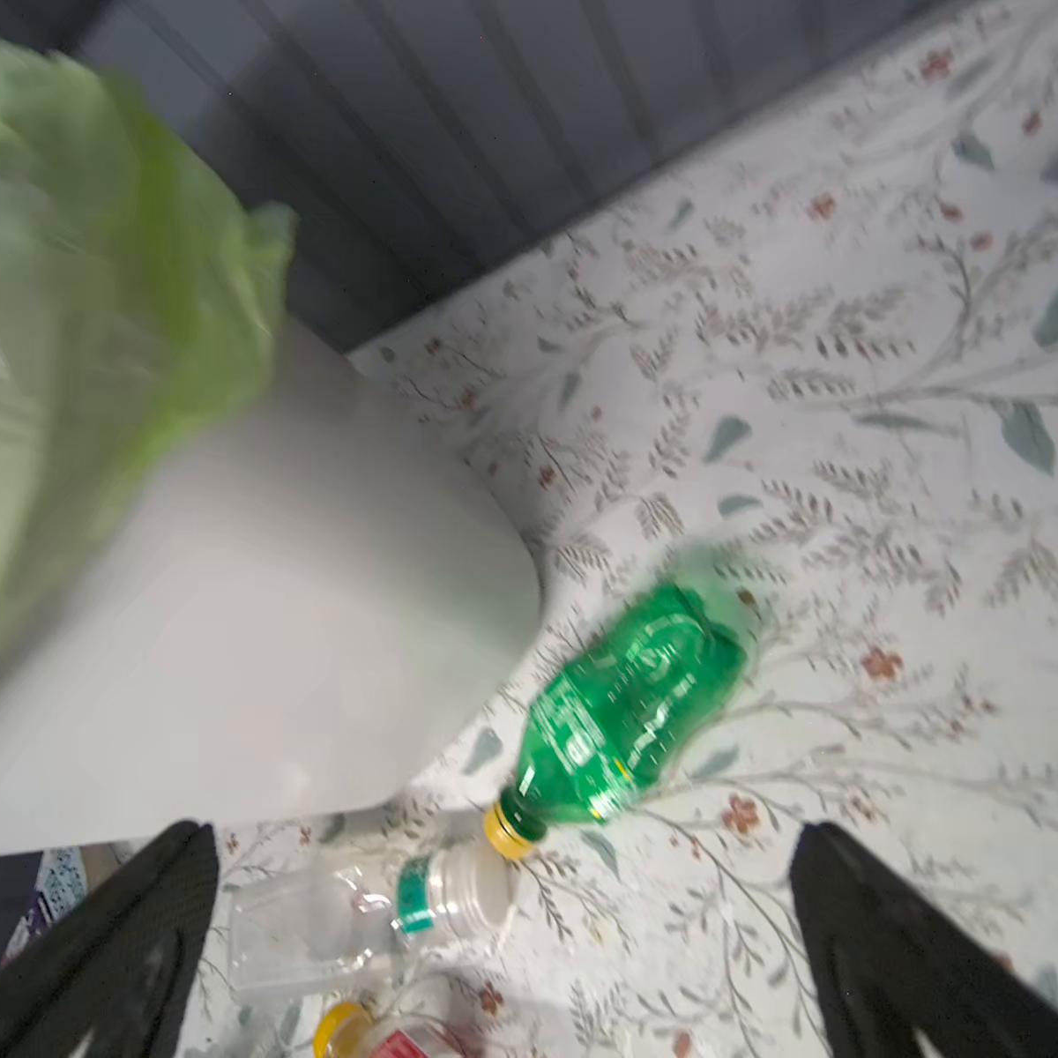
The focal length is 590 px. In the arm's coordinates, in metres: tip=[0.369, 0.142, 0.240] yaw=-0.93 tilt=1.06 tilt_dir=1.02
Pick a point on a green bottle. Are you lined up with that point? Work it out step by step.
Green bottle: at (634, 696)
Going straight down, the gripper lands at: (782, 843)
Gap right in the picture: about -0.045 m
Gap up in the picture: about 0.058 m
Picture right, in the arm's axes = (cos(yaw), sin(yaw)) = (cos(-0.93), sin(-0.93)) = (0.598, -0.802)
Picture up, in the arm's axes = (-sin(yaw), cos(yaw)) = (0.802, 0.598)
Move = gap right * picture right + gap up * picture up = -0.045 * (0.598, -0.802) + 0.058 * (0.802, 0.598) = (0.020, 0.071) m
Goal = tip + move = (0.369, 0.142) + (0.020, 0.071) = (0.389, 0.213) m
Distance to move = sqrt(0.020^2 + 0.071^2) = 0.074 m
Lined up (within 0.02 m)? 0.074 >= 0.02, so no
